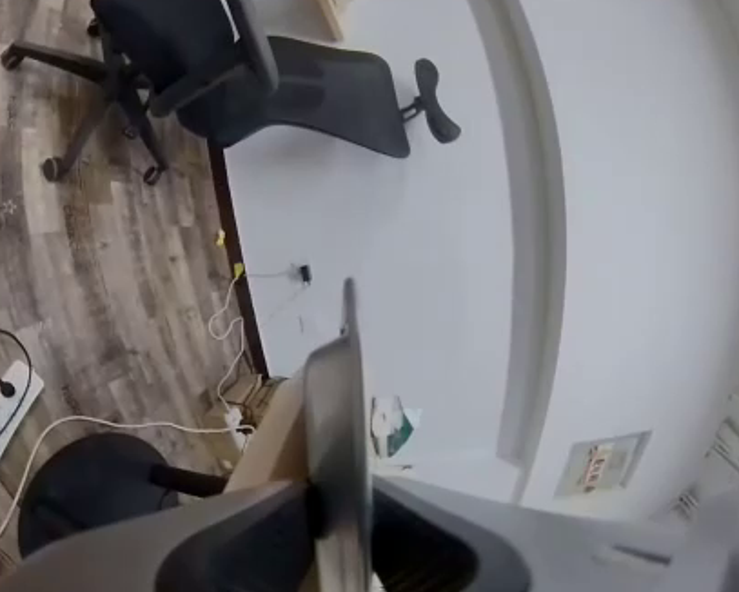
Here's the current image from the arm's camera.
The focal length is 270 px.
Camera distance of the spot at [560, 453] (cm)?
It's about 112.2 cm away.
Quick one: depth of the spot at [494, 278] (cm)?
Around 115.7 cm.
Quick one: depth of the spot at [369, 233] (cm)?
That's 117.5 cm.
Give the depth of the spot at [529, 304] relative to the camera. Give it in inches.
Roughly 45.6 in from the viewpoint.
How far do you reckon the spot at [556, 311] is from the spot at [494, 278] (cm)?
Approximately 28.8 cm.
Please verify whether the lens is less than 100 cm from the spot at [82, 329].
yes
